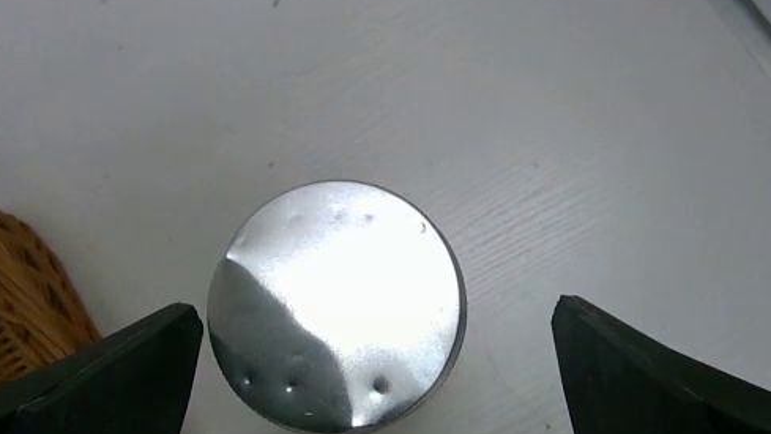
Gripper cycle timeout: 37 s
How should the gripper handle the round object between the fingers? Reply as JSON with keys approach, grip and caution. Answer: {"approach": "center over it from above with jaws open", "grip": "close evenly on opposite sides of the rim", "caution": "use moderate force, the surface is smooth and may slip"}
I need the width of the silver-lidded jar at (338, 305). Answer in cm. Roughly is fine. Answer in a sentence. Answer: The width of the silver-lidded jar at (338, 305) is 6 centimeters.
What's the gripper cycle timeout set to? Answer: 37 s
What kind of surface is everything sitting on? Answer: A flat, pale grey or off-white surface with faint grain lines and a few dark specks.
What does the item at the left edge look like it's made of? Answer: It looks like woven wicker or a similar brown woven material.
